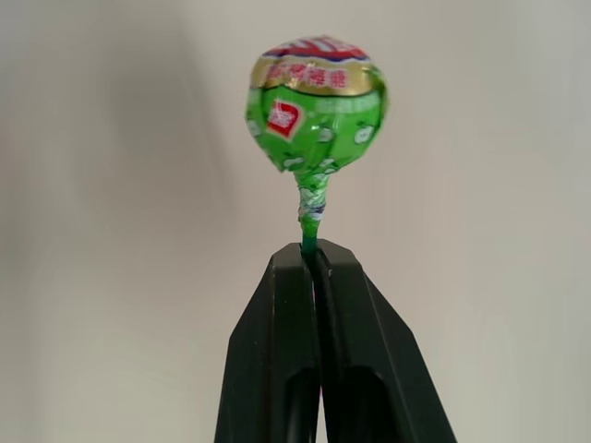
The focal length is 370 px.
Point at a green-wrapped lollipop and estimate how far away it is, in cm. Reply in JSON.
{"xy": [318, 105], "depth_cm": 7.7}
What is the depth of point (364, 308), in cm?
6.7
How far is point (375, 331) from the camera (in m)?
0.063
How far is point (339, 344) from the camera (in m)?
0.061
